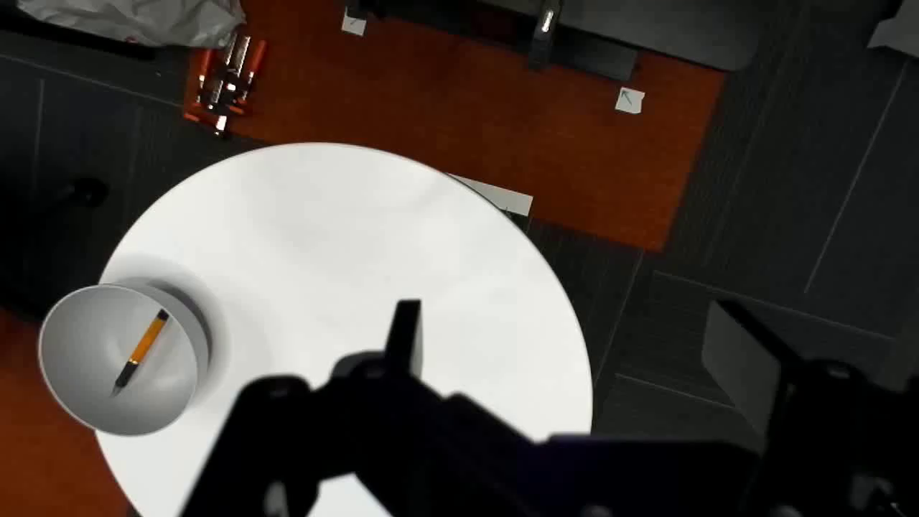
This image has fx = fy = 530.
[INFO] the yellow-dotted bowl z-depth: not in this picture
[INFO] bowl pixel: x=79, y=352
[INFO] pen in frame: 1
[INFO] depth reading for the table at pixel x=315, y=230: 581 mm
